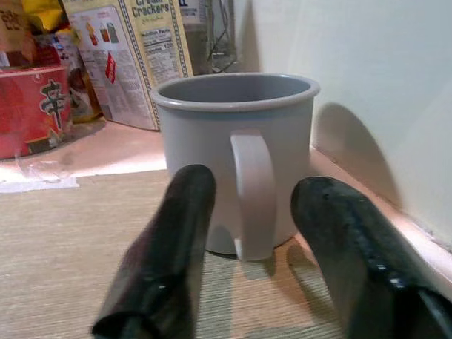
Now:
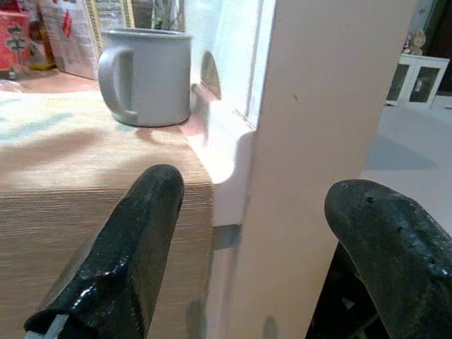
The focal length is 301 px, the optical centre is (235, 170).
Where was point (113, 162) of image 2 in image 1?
out of view
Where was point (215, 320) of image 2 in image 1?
out of view
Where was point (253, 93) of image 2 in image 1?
out of view
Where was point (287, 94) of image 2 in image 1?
out of view
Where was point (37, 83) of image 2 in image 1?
[81, 147]
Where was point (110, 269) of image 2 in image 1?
on the gripper
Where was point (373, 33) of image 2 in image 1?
out of view
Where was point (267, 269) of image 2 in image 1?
out of view
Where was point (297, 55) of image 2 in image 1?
out of view
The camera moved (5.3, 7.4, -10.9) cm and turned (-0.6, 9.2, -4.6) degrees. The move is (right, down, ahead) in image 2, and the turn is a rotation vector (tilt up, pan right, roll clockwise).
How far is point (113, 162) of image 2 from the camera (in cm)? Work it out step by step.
In image 1: out of view, so can't triangulate
Estimated depth ≈ 20.0 cm
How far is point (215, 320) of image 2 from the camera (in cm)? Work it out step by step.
In image 1: out of view, so can't triangulate
Estimated depth ≈ 27.1 cm
